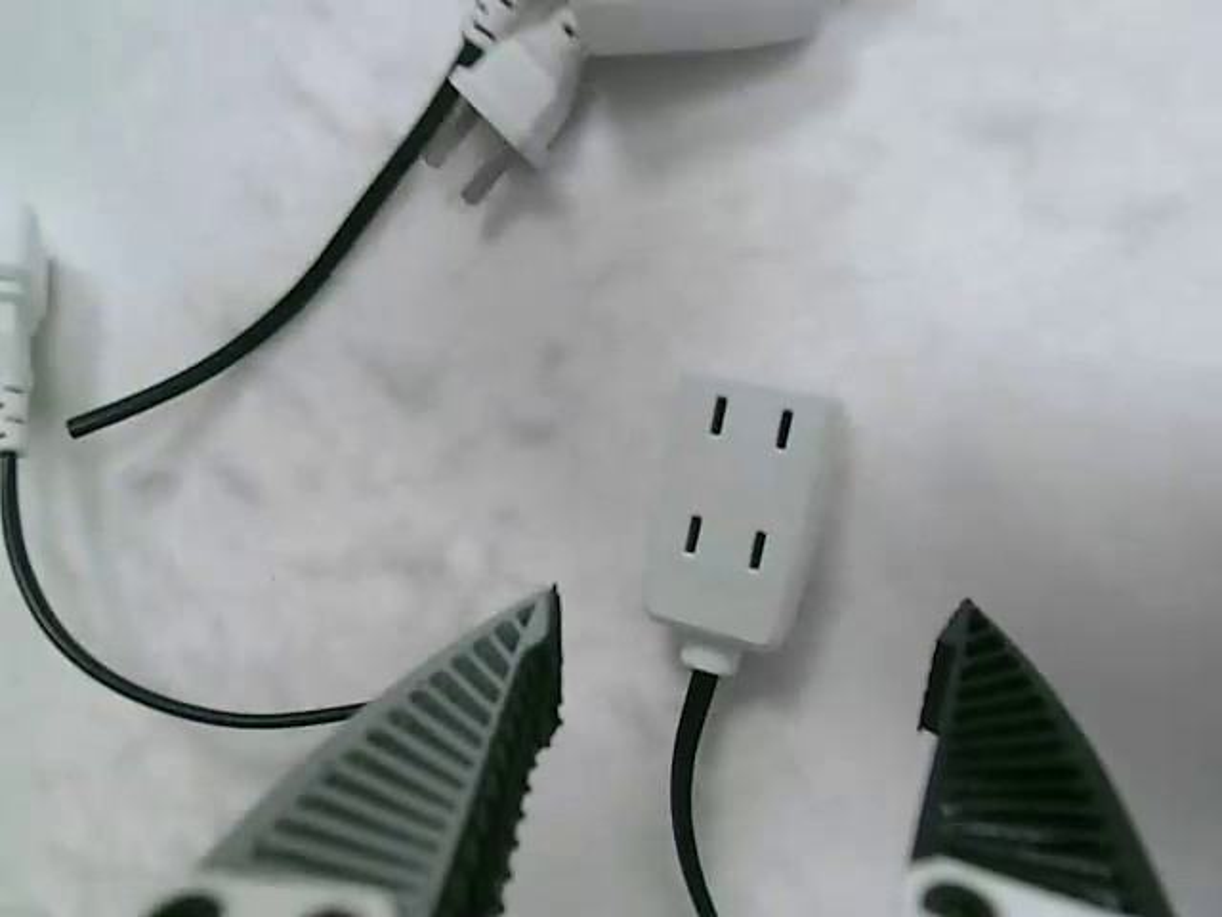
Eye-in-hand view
Q1. please estimate depth for the white outlet block at (741, 509)
A1. 16.0 centimeters.

Q2. longest dimension the white outlet block at (741, 509)
A2. 4.8 centimeters.

Q3. How far does the camera sit from the plug at (516, 94)?
A3. 17.7 centimeters.

